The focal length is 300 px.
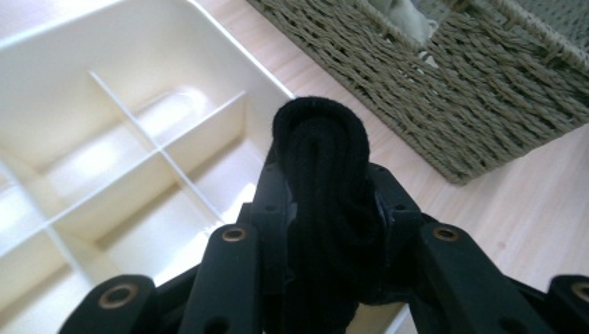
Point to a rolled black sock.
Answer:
[327,188]

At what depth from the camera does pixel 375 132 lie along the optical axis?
0.792ft

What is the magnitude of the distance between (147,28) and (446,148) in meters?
0.209

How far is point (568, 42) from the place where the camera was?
13.6cm

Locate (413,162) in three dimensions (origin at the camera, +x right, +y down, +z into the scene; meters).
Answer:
(0.093, -0.004, 0.237)

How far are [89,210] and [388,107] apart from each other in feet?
0.670

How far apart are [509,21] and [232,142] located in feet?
0.556

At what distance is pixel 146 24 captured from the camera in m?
0.165

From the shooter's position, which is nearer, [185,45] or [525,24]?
[525,24]

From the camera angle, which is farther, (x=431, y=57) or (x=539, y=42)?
(x=431, y=57)

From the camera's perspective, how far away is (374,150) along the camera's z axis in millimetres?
235

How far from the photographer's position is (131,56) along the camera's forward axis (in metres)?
0.174

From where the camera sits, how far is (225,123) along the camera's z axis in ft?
0.602

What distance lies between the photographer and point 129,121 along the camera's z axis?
0.559 feet

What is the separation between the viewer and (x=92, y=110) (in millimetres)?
181

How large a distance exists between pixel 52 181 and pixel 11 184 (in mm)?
20

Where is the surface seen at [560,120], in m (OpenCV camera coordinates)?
(0.138, -0.024, 0.155)

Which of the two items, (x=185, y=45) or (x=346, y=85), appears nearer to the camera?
(x=185, y=45)
